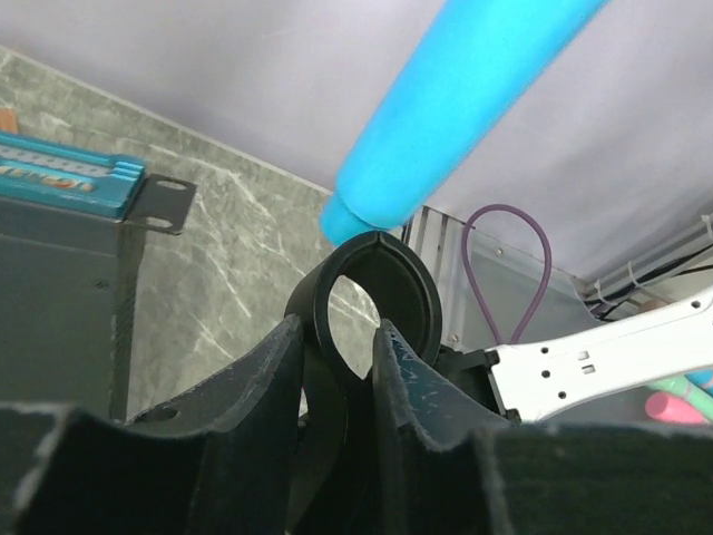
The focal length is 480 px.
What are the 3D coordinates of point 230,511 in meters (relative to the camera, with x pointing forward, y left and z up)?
(0.065, 0.017, -0.033)

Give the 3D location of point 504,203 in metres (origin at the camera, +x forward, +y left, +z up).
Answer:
(0.613, -0.189, 0.082)

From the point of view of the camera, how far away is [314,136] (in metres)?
0.584

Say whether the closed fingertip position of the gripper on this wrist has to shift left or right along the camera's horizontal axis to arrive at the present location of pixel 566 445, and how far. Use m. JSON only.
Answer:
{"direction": "right", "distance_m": 0.020}

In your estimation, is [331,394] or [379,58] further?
[379,58]

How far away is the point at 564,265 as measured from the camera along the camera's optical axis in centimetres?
68.5

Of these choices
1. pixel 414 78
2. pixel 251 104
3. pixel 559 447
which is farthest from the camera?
pixel 251 104

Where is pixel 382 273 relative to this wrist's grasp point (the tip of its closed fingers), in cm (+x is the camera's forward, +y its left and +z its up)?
(2.3, -1.5, 1.6)

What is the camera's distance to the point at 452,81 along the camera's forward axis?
126mm

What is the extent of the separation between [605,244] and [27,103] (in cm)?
70.5

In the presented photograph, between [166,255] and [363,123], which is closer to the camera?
[166,255]

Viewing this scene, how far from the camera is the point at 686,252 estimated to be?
55.7cm

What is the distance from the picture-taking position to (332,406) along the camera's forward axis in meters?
0.144

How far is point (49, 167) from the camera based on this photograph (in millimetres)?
170

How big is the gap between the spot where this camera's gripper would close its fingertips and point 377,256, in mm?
31

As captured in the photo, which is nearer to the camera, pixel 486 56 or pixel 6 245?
pixel 486 56

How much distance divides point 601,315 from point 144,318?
58.8 cm

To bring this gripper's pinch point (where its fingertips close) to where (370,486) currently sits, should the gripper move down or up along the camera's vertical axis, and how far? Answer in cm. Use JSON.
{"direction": "down", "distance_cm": 4.5}

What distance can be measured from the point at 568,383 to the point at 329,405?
10.26 inches

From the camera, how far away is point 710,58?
1.399ft

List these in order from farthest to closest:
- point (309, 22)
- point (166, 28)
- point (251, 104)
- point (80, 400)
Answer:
point (251, 104) > point (166, 28) > point (309, 22) > point (80, 400)

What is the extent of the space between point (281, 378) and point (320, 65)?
47.0 cm

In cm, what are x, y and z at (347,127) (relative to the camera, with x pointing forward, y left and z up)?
(56.5, 1.1, 16.4)

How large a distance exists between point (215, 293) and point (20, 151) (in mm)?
315

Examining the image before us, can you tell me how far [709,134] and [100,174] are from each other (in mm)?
558

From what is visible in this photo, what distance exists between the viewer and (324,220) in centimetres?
18.1

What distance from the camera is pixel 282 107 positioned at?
1.837 feet
